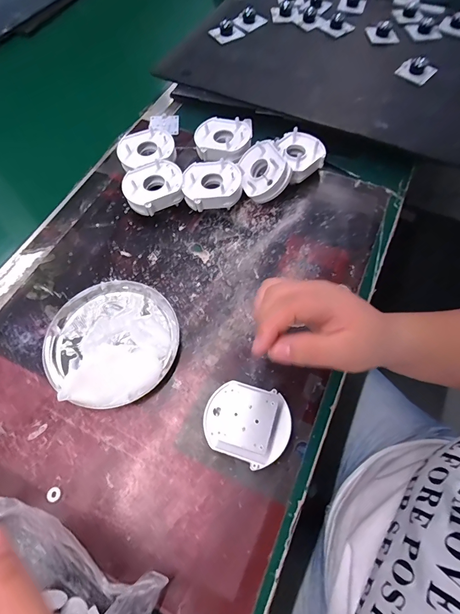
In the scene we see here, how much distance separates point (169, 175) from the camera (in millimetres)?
394

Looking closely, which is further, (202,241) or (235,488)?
(202,241)

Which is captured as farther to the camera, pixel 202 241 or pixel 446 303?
pixel 446 303

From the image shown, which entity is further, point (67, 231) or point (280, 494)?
point (67, 231)

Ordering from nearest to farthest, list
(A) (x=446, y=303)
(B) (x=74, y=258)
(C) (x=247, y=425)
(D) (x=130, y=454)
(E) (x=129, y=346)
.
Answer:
1. (C) (x=247, y=425)
2. (D) (x=130, y=454)
3. (E) (x=129, y=346)
4. (B) (x=74, y=258)
5. (A) (x=446, y=303)

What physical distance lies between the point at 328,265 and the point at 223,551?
0.943 feet

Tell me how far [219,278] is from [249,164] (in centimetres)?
15.3

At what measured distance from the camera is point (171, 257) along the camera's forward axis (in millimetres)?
382

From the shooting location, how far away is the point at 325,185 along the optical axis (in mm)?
425

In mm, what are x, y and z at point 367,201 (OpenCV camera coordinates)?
(171, -132, 413)

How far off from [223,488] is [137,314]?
0.18 meters

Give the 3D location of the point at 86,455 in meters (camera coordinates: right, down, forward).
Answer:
(-0.126, 0.129, 0.290)

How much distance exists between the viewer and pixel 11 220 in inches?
34.53

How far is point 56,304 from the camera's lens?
35.7 cm

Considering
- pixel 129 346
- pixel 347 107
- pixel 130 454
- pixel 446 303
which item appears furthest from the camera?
pixel 446 303

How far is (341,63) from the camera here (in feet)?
1.63

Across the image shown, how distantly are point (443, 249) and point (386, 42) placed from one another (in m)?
0.74

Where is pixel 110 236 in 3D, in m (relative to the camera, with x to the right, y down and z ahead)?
(-0.143, -0.084, 0.397)

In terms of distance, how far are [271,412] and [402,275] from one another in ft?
3.64

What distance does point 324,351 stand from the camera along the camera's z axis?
0.22m

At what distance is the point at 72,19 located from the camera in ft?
2.24

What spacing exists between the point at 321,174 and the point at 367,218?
88 mm

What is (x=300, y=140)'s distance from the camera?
16.73 inches
